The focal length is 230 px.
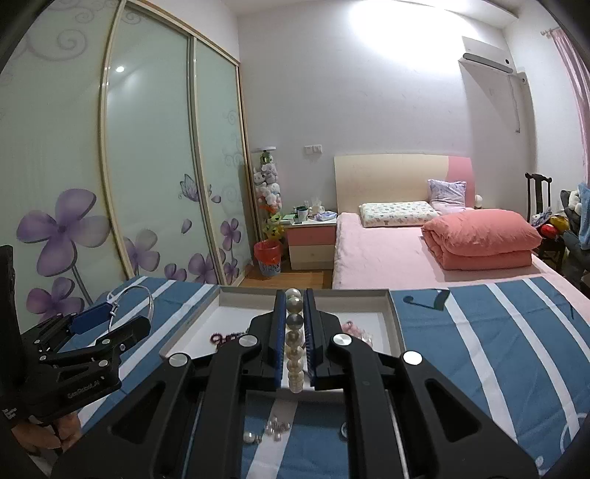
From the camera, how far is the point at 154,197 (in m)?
1.103

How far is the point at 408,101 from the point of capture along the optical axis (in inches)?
68.57

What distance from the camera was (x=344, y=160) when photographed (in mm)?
2043

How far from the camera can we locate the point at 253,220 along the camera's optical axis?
240.5cm

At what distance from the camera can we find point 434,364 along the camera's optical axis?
0.226 m

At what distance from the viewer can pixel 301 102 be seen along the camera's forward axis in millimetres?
1982

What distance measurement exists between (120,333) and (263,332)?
12.5 cm

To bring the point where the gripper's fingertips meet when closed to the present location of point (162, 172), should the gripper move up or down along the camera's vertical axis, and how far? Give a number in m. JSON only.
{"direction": "up", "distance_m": 0.436}

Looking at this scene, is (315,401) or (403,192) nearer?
(315,401)

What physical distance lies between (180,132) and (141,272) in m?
0.938

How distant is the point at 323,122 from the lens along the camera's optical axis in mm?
2008

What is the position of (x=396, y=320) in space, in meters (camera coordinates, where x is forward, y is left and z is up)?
(0.294, -0.149, -0.119)

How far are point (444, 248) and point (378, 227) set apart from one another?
2.285ft

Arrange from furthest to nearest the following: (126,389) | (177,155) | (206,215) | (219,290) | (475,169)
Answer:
(475,169)
(206,215)
(177,155)
(219,290)
(126,389)

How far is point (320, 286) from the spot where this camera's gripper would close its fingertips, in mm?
1775

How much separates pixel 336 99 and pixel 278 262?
1.694m

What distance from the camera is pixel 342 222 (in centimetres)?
193.6

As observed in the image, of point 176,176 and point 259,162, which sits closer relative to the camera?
point 176,176

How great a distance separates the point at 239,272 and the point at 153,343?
1.779 m

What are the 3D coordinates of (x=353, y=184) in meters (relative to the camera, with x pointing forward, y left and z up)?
(2.074, -0.564, 0.518)

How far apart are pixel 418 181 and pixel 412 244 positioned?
90.9cm

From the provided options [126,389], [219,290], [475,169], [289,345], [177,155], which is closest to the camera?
[289,345]

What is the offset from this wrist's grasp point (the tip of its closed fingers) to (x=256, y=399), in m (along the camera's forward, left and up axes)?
(0.092, 0.047, -0.157)

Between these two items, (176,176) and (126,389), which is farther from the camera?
(176,176)

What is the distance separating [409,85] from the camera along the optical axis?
66.15 inches

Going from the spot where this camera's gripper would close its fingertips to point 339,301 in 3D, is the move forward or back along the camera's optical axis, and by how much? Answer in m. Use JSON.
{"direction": "forward", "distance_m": 0.255}

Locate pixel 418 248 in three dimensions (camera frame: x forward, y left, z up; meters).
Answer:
(1.280, -0.780, -0.056)
